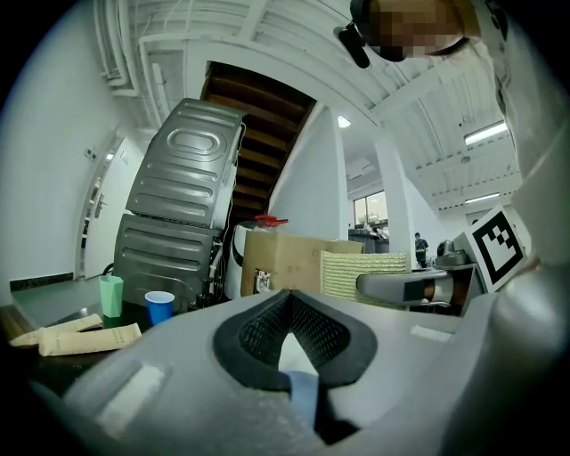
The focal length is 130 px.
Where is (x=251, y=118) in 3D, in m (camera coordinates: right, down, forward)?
(-0.415, -1.263, 1.331)

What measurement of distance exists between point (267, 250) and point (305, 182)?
3.815ft

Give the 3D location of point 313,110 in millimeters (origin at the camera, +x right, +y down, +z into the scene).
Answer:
(337, -1391, 1348)

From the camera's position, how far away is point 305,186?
4.767 ft

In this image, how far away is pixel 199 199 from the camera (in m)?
0.594

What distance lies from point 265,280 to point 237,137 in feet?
2.774

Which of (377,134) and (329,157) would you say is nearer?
(329,157)

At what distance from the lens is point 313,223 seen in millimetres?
1213

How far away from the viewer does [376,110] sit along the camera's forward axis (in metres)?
1.204

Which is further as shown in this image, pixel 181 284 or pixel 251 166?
pixel 251 166

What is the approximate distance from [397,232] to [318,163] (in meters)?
1.129

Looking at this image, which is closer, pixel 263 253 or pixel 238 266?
pixel 263 253

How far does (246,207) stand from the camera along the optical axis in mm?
2302

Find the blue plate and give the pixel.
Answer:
(302,393)

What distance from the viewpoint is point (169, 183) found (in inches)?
20.70

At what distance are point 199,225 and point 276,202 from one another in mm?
1674

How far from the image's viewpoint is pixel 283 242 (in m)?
0.473

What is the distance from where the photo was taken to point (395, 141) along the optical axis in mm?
1607
